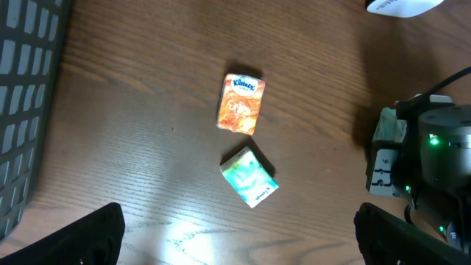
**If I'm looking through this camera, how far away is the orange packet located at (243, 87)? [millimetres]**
approximately 310 mm

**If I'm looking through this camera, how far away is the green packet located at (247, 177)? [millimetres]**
approximately 332 mm

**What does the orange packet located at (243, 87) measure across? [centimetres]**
approximately 5.3 cm

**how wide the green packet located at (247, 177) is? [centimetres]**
approximately 5.0 cm

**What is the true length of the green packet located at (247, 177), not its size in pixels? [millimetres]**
approximately 76 mm

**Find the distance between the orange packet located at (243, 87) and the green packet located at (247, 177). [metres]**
approximately 0.122 m

